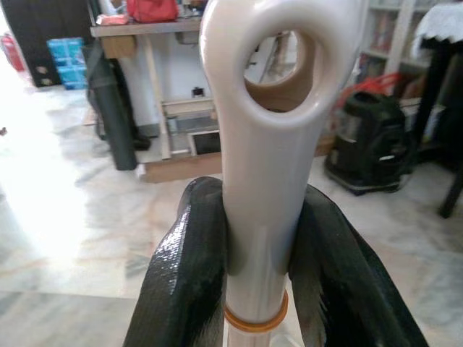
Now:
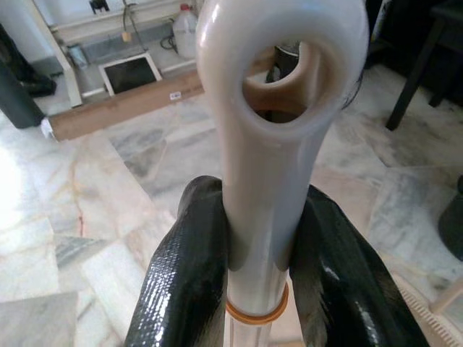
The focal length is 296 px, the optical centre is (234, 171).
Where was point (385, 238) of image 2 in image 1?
[434, 314]
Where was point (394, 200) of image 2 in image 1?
[446, 281]
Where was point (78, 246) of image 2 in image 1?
[145, 263]
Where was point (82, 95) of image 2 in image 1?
[171, 152]
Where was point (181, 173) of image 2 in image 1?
hidden
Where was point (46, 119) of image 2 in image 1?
[141, 165]
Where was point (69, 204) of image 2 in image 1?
[143, 231]
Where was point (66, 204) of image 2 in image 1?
[141, 230]
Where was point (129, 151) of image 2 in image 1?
hidden
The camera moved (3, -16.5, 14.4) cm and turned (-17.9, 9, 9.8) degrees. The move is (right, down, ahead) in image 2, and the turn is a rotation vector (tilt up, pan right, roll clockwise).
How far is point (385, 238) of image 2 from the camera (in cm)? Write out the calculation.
Same point in image 1: (434, 314)
Lens distortion: small
With the camera's turn undone = (434, 314) rotated by (17.9, -9, -9.8) degrees = (371, 179)
Parallax in y = 179 - 238 = -59 px
Pixels from centre = 179 - 171 = 8 px
Depth = (focal length * move down - pixels from centre * move ahead) / parallax = (296 * (-16.5) - 8 * 14.4) / (-59) = (-4884 - 115.2) / (-59) = -4999.2 / (-59) = 84.7 cm
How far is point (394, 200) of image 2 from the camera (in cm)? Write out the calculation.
Same point in image 1: (446, 281)
Lens distortion: small
With the camera's turn undone = (446, 281) rotated by (17.9, -9, -9.8) degrees = (381, 150)
Parallax in y = 150 - 200 = -50 px
Pixels from centre = 150 - 171 = -21 px
Depth = (focal length * move down - pixels from centre * move ahead) / parallax = (296 * (-16.5) - (-21) * 14.4) / (-50) = (-4884 - (-302.4)) / (-50) = -4581.6 / (-50) = 91.6 cm
